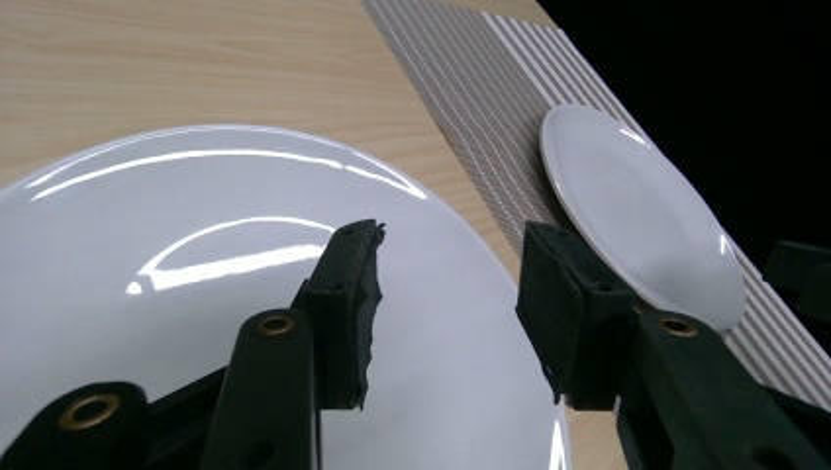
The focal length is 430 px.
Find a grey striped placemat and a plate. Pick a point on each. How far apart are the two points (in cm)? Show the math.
Grey striped placemat: at (496, 67), depth ~ 37.3 cm
Plate: at (639, 212), depth ~ 34.9 cm
Difference in the image plane ~ 17.2 cm
Depth difference = 37.3 - 34.9 = 2.4 cm
Total distance = sqrt(difference in the image plane**2 + depth difference**2) = sqrt(17.2**2 + 2.4**2) = 17.4 cm
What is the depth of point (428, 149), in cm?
26.0
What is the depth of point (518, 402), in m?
0.17
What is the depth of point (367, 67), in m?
0.28
